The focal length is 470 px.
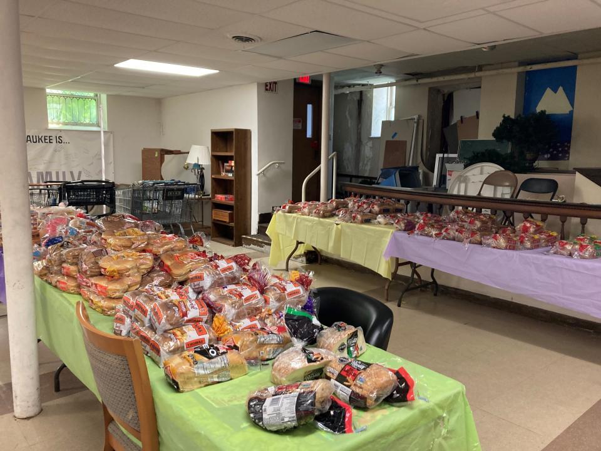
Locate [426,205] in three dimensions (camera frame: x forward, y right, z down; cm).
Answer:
(568, 152, -24)

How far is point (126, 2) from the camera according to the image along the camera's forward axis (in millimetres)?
3254

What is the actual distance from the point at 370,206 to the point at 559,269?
2148 mm

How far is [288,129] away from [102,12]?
168 inches

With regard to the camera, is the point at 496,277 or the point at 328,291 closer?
the point at 328,291

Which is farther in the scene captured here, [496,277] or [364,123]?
[364,123]

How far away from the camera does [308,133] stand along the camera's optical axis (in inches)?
319

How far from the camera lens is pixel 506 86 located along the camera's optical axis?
25.5ft

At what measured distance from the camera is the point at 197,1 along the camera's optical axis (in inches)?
126

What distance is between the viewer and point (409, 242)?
4.27 m

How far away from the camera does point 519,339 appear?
374cm

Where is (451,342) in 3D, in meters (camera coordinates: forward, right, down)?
(3.68, 1.18, 0.92)

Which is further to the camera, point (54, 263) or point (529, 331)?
point (529, 331)

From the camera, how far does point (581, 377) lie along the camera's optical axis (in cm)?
312

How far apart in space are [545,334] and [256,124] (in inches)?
193

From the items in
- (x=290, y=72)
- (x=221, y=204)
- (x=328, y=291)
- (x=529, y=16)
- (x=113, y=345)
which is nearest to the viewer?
(x=113, y=345)

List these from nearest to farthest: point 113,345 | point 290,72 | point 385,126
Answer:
point 113,345 < point 290,72 < point 385,126

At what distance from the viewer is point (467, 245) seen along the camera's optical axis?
3826 mm

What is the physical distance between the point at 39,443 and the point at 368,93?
30.3 ft

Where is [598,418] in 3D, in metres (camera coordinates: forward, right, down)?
(2.62, 1.66, 1.08)

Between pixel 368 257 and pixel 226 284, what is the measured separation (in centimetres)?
269

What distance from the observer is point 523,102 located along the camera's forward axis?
779 cm

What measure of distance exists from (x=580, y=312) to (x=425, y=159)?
6.06 metres
